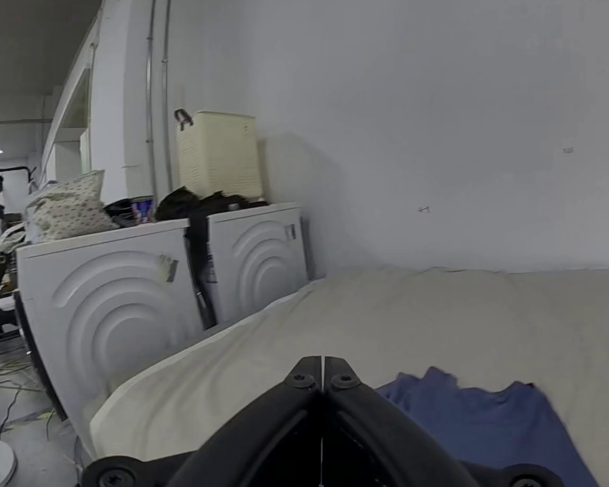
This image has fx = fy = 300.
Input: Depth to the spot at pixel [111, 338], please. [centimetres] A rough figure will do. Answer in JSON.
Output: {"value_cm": 75}
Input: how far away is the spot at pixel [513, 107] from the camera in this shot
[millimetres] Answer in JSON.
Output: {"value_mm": 920}
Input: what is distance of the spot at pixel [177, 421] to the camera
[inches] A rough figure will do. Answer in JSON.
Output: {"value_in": 18}
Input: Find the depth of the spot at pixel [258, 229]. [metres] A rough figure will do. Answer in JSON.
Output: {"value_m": 1.26}
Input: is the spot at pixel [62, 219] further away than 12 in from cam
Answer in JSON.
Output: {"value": true}
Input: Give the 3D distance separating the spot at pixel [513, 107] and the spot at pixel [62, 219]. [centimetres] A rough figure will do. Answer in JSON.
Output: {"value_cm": 162}
